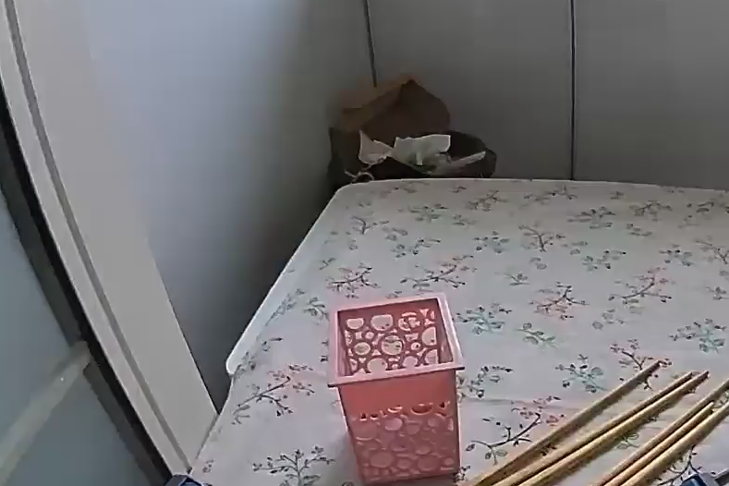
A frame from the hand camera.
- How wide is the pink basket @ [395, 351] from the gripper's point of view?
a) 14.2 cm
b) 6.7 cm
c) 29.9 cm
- b)
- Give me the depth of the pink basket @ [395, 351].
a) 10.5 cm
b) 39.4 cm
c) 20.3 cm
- b)
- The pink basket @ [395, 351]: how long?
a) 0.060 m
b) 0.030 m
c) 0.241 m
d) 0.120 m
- d)
